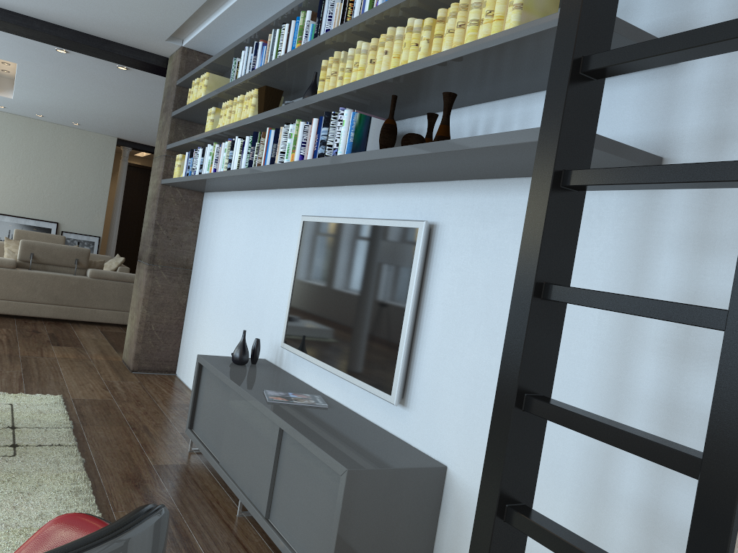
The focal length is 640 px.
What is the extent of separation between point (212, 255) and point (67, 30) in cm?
247

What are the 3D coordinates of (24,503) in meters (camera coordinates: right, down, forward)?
(-1.55, 1.02, 2.88)

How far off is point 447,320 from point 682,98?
1195 millimetres

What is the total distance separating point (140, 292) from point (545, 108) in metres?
5.08

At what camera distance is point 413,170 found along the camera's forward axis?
8.53 ft

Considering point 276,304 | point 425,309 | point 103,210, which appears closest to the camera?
point 425,309

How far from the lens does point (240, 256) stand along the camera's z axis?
4.90 metres

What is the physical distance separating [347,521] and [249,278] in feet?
8.71

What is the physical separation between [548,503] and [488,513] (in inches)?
24.5

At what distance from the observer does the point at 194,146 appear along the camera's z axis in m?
5.28

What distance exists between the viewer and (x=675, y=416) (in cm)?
172

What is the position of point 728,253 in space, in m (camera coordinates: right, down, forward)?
(0.93, -0.06, 1.65)

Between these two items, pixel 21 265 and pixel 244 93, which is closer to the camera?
pixel 244 93

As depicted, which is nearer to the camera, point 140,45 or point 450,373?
point 450,373

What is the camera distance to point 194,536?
2.87 meters

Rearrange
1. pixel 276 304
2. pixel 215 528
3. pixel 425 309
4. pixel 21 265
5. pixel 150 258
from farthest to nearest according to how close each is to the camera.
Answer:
pixel 21 265
pixel 150 258
pixel 276 304
pixel 215 528
pixel 425 309

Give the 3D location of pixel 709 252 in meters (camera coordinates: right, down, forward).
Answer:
(0.91, -0.06, 1.70)

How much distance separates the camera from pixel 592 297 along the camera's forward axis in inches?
54.6

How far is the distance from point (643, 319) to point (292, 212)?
2.68 metres

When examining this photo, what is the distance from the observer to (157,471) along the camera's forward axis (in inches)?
141

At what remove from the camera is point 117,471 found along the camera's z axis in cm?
348

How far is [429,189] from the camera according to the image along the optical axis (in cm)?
285

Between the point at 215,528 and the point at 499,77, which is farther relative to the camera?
the point at 215,528
